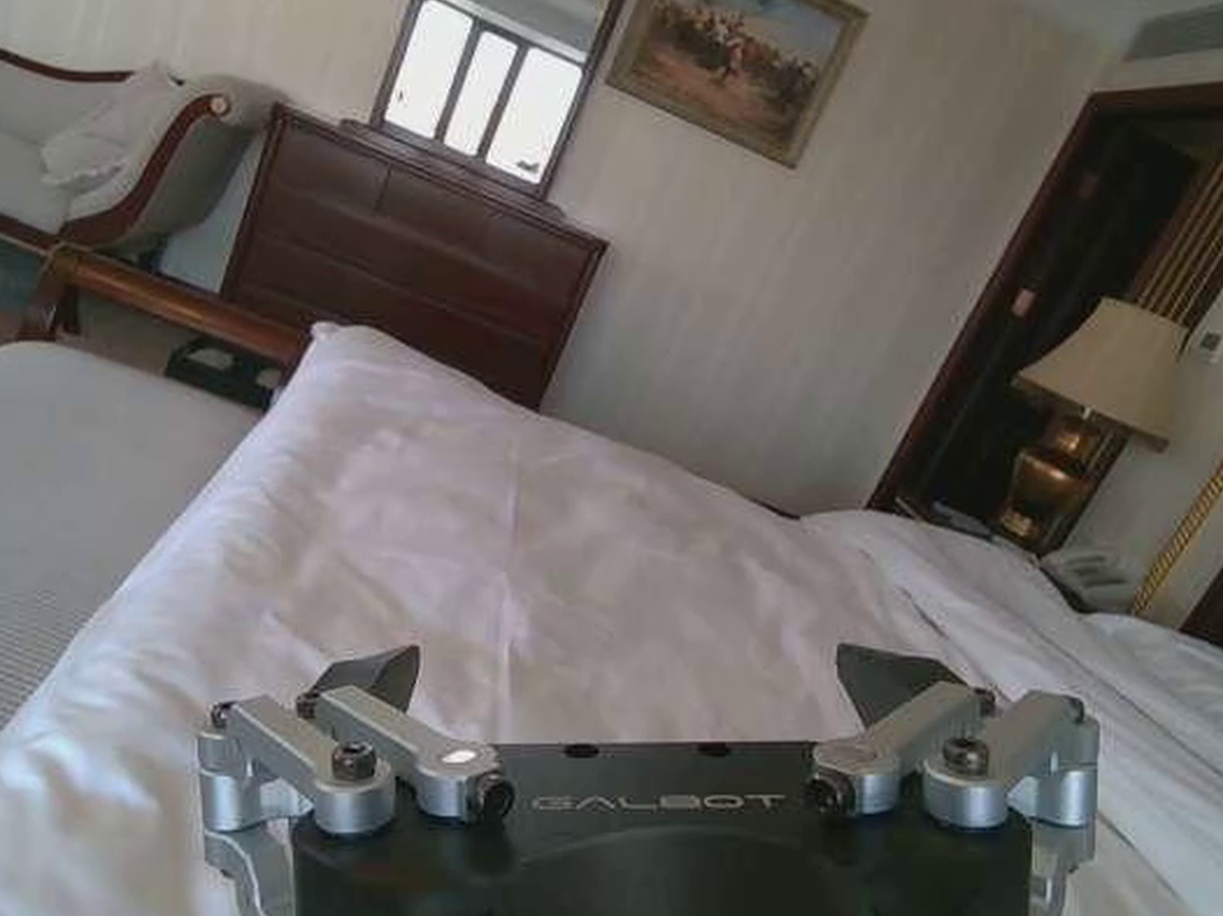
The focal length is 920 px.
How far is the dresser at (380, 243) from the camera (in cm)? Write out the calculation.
Actual size ~ 111.4 cm
Endpoints: (249, 198), (576, 311)
Apparent size = sqrt((576 - 249)**2 + (311 - 198)**2) = 346 px
Distance from the camera = focal length * actual size / apparent size = 920 * 111.4 / 346 = 296.2 cm
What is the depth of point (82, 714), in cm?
59.5
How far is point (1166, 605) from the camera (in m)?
2.332
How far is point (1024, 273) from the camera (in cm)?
354.3
